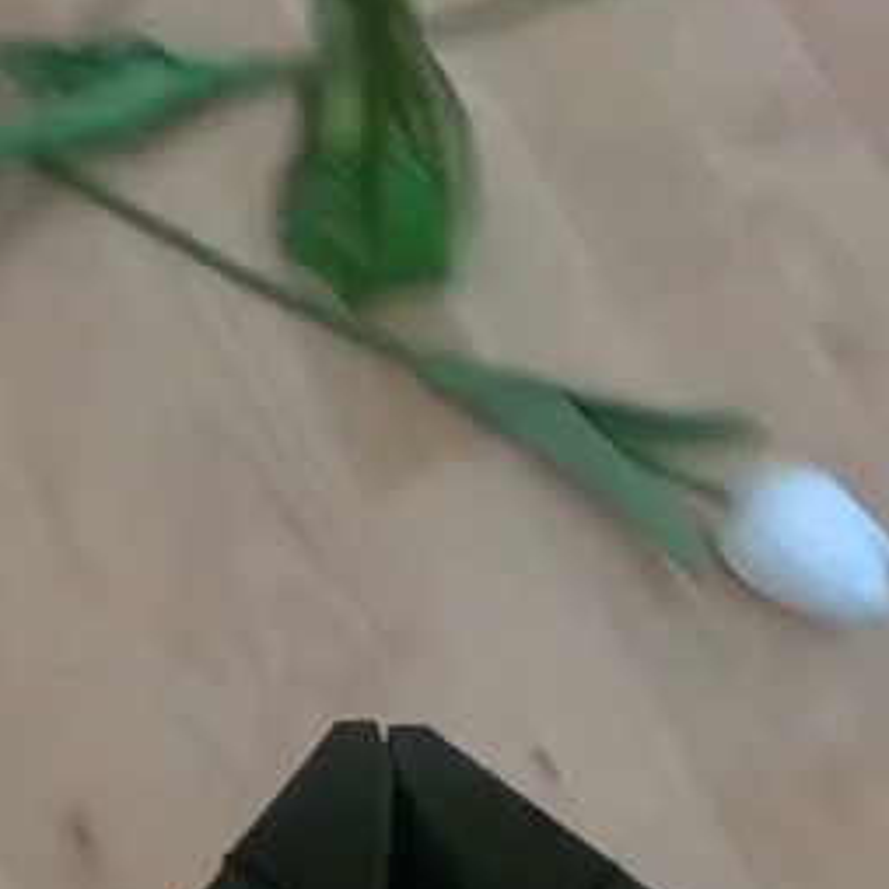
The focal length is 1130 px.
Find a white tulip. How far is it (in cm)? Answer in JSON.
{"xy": [806, 533], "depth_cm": 29.2}
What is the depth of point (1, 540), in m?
0.35
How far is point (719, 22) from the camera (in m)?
0.36
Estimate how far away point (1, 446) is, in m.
0.35
